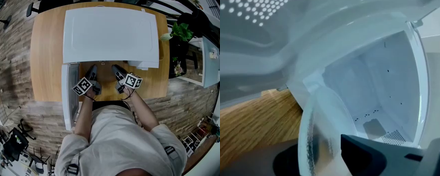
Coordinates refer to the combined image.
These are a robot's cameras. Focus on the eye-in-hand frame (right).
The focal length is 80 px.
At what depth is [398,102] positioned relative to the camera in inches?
7.76

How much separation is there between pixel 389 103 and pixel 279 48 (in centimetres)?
35.5

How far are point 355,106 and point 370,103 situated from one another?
7.5 cm

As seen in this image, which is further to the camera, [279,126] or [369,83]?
[369,83]

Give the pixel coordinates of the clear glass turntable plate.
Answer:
(328, 134)

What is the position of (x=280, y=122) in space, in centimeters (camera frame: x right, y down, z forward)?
(-6.8, 4.6, 8.7)

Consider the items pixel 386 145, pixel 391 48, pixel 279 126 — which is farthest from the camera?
pixel 391 48

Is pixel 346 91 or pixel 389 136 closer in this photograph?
pixel 389 136

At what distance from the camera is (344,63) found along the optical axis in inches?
12.52

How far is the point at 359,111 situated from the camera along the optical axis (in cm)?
36.8

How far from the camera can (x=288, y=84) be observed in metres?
0.101

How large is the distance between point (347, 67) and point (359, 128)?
0.894 ft

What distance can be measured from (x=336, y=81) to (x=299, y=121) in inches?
10.21

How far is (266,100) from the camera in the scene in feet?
0.270

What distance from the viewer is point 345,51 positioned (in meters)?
0.092

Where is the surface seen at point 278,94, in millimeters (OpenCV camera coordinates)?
(-83, 9, 107)

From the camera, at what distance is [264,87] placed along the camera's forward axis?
62 mm

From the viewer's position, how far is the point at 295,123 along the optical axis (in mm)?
110
